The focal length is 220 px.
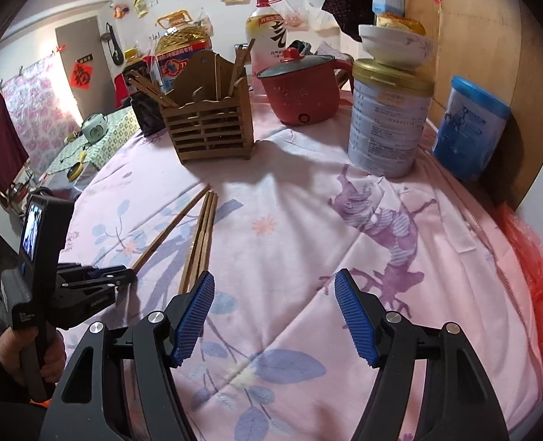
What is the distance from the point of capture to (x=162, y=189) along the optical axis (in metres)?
0.354

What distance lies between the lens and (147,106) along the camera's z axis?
0.467 meters

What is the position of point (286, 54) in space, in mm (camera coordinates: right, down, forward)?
(29, -344, 359)

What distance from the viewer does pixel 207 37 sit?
437 mm

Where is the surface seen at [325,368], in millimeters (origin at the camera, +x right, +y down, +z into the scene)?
(49, 137, 164)

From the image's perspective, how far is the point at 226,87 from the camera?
319 millimetres

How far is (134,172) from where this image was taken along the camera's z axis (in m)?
0.408

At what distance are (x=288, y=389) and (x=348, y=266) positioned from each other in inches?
5.72

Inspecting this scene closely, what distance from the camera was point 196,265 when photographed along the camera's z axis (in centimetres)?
24.7

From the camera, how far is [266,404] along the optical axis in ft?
0.477

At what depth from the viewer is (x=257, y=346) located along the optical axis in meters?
0.185

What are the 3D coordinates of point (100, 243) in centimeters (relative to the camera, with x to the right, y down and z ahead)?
(-28.7, 4.0, 28.4)

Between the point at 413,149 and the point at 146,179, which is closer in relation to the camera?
the point at 413,149

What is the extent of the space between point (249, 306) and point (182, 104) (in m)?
0.361

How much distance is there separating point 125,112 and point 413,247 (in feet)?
7.191

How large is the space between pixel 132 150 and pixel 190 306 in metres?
0.564

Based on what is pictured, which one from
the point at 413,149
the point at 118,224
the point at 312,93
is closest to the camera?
the point at 413,149

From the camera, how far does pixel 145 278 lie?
242mm

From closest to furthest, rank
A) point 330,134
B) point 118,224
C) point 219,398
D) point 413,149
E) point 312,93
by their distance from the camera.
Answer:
point 219,398 → point 413,149 → point 118,224 → point 312,93 → point 330,134

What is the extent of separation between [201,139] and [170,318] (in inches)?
13.67

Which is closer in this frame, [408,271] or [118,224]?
[408,271]

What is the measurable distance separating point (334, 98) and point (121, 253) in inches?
18.98

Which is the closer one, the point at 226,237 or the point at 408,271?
the point at 408,271
